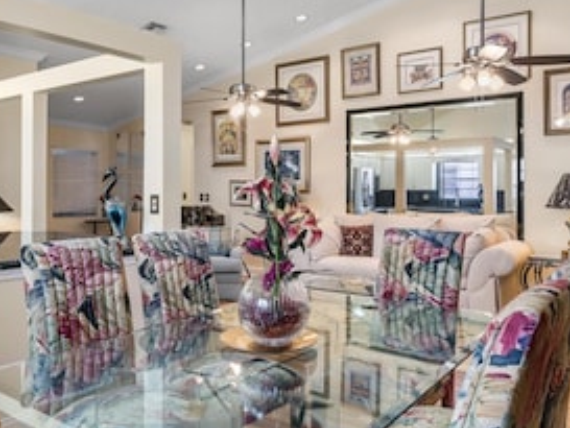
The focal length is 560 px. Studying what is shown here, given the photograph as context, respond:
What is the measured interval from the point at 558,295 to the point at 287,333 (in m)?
1.18

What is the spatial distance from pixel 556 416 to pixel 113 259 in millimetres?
1695

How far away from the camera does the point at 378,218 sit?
6.29m

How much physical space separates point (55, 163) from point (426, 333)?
26.1ft

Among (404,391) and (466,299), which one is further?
(466,299)

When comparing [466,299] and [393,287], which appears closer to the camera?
[393,287]

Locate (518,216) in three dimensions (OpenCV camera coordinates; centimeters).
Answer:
(233, 1, 569)

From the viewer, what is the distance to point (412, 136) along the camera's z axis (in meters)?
6.37

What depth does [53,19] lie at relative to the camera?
2895 millimetres

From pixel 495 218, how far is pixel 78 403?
496cm

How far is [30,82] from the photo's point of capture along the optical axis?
436 cm

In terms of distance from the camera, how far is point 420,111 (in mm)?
6299

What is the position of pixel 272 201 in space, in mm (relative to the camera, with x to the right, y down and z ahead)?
(-46, -46, 1927)

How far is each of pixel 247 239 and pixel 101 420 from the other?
77 centimetres

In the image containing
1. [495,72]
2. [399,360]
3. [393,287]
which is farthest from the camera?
[495,72]

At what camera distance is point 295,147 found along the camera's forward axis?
23.3 feet

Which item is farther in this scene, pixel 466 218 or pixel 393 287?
pixel 466 218

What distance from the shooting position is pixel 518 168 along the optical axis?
5.67 meters

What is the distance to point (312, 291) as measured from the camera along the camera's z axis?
345 cm

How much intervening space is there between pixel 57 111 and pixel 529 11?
6634mm

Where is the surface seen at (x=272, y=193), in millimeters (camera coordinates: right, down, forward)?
(-46, -74, 1922)

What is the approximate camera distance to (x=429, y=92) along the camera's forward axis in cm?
619

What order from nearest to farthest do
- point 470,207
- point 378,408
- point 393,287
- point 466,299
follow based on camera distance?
point 378,408
point 393,287
point 466,299
point 470,207
